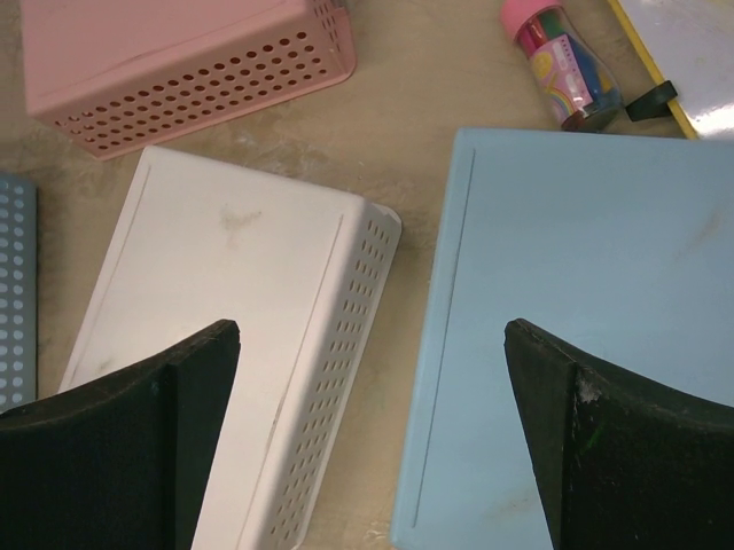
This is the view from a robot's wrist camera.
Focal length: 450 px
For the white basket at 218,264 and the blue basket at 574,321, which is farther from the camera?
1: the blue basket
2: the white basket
2: the white basket
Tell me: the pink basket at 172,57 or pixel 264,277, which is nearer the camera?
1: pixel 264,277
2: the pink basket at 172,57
1: pixel 264,277
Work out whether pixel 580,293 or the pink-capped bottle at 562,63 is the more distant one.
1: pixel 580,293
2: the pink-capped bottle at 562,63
2: the pink-capped bottle at 562,63
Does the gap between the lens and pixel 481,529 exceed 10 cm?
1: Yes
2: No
1: Yes
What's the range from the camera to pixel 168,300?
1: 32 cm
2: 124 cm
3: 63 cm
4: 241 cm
1: 32 cm
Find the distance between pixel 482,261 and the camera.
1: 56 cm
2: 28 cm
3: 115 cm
2: 28 cm
